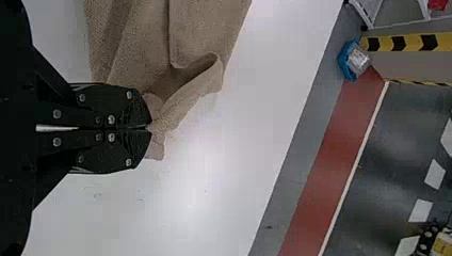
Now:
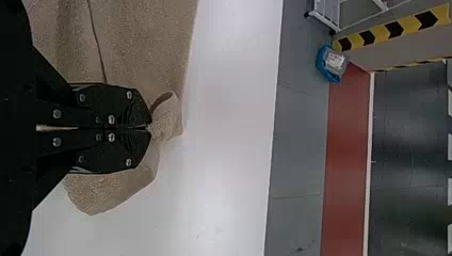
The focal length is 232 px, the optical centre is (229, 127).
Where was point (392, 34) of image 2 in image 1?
[425, 47]
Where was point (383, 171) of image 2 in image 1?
[364, 177]
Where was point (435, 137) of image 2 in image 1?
[421, 158]
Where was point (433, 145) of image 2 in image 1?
[416, 165]
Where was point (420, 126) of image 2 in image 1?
[411, 145]
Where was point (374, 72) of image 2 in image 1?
[389, 81]
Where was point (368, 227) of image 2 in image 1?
[334, 224]
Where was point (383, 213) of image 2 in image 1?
[351, 215]
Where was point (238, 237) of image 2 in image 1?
[241, 205]
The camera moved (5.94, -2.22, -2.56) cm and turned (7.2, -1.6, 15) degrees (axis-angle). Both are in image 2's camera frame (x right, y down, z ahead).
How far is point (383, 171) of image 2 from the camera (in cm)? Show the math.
Same point in image 1: (364, 177)
Lens distortion: small
Corrected for the turn = (364, 177) rotated by (-7.2, 1.6, -15) degrees = (389, 170)
Disparity in x = 389 - 383 = 6 px, too small to triangulate
Depth ≈ 279.7 cm
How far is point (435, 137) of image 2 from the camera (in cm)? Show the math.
Same point in image 1: (421, 158)
Lens distortion: small
Corrected for the turn = (421, 158) rotated by (-7.2, 1.6, -15) degrees = (440, 135)
Disparity in x = 440 - 435 = 5 px, too small to triangulate
Depth ≈ 423.4 cm
